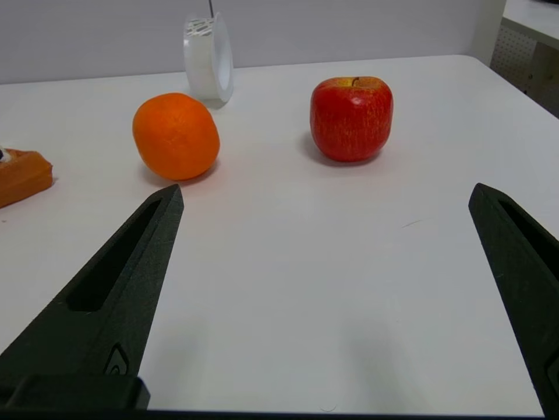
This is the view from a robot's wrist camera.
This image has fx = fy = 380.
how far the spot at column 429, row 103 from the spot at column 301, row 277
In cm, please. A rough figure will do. Straight line: 32cm.
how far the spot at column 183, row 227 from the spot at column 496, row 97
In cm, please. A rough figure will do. Straight line: 40cm.
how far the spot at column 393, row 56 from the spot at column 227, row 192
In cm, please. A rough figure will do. Straight line: 41cm.
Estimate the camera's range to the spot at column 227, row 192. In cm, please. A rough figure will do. Estimated at 33cm.
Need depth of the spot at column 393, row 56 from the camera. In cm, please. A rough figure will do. Roughly 59cm.
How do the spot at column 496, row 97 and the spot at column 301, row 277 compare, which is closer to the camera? I'd say the spot at column 301, row 277.
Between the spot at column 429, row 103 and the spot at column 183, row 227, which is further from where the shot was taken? The spot at column 429, row 103 is the more distant one.
